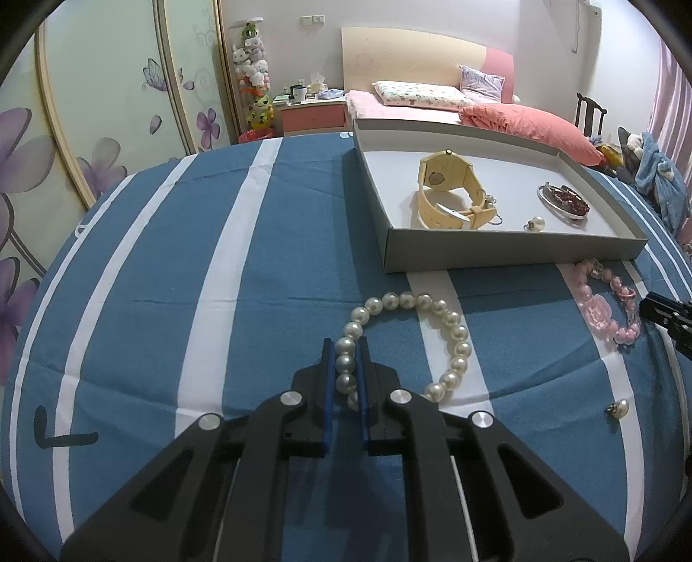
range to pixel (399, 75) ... 153cm
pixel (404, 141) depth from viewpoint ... 27cm
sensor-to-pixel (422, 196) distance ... 18cm
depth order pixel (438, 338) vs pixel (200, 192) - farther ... pixel (200, 192)
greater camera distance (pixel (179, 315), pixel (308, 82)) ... pixel (308, 82)
